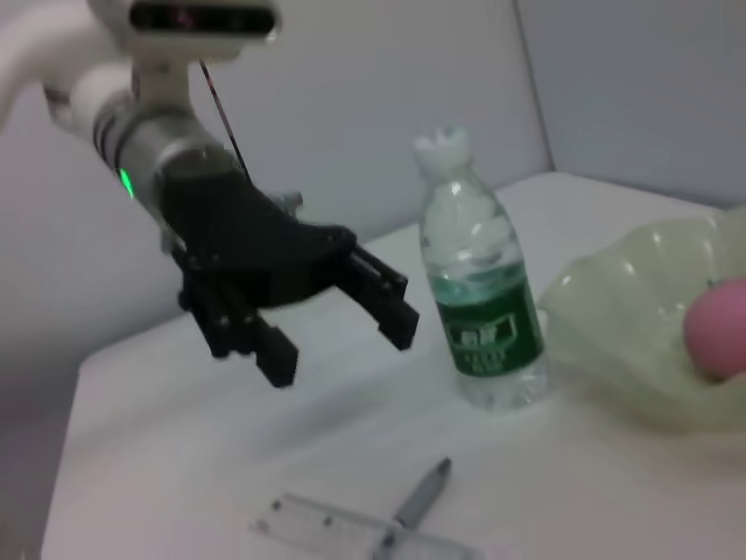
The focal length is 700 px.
| the pen distance to camera | 15 in. |
| the bottle actual length | 7 in. |
| the bottle physical width | 2 in. |
| the bottle camera depth | 16 in. |
